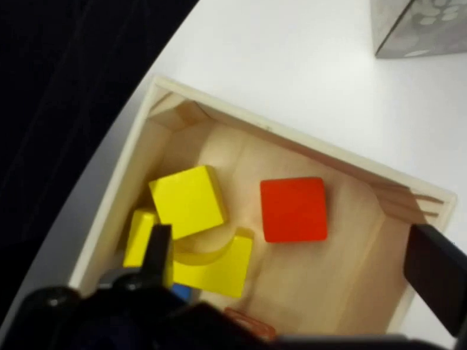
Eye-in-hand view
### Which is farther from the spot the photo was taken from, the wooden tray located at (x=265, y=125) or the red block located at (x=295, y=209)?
It would be the red block.

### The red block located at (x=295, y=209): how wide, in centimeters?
Looks like 2.9 centimeters.

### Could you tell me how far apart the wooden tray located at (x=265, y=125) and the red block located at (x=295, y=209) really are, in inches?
Looks like 1.9 inches.

